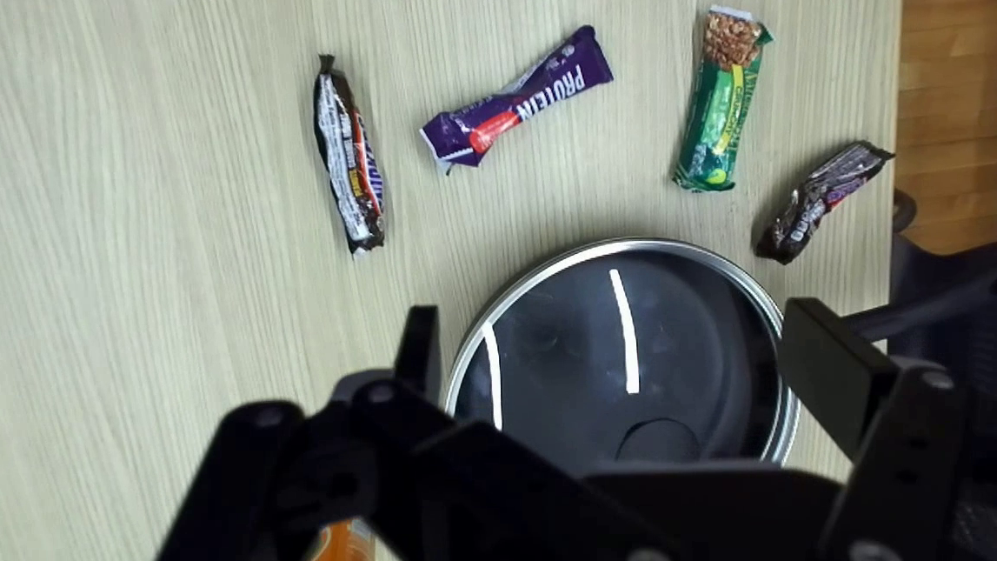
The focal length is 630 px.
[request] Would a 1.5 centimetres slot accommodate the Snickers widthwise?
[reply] no
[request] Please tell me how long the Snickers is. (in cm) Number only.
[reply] 12.4
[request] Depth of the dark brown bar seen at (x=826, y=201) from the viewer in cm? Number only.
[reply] 51.7
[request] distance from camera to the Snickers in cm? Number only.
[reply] 44.0
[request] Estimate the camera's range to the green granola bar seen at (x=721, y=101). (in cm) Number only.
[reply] 47.0
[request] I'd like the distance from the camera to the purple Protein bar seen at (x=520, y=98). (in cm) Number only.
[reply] 43.6
